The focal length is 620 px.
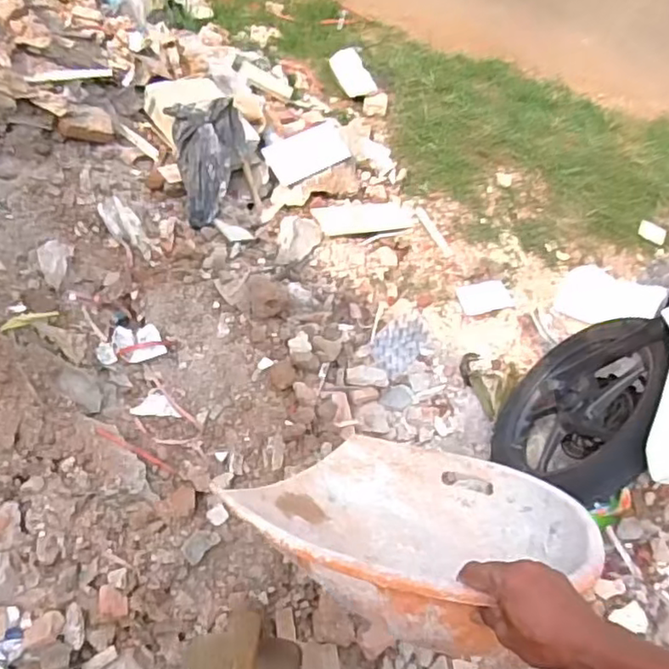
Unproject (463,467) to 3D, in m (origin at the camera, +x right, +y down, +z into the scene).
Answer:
(0.199, 0.205, 0.963)

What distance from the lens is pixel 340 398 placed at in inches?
56.49

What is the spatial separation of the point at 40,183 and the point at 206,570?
3.006ft

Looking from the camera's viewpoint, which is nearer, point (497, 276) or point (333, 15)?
point (497, 276)

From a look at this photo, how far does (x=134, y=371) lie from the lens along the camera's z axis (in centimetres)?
138.9

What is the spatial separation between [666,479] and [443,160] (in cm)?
125.9

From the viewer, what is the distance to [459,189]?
6.439ft

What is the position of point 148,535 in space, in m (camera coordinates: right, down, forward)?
(-0.342, 0.368, 1.143)

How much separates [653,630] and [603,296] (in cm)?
85.5

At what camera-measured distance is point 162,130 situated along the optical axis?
162.3 centimetres

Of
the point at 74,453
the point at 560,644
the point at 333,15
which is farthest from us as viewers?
the point at 333,15

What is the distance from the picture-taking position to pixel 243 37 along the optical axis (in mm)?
2473

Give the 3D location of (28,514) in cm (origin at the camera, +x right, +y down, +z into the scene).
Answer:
(-52.9, 31.2, 107.7)

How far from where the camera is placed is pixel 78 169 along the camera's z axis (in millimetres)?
1457

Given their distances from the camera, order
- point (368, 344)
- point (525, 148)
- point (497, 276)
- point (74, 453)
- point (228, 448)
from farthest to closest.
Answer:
point (525, 148), point (497, 276), point (368, 344), point (228, 448), point (74, 453)

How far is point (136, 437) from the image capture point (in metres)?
1.279

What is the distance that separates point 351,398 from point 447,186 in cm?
85.9

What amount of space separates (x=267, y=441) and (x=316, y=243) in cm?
62.2

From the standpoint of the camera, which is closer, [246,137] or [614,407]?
[614,407]

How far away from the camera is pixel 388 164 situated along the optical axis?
1.981 meters

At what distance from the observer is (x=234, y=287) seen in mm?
1476

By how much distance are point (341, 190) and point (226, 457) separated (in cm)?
87.4

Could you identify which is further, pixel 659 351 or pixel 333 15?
pixel 333 15
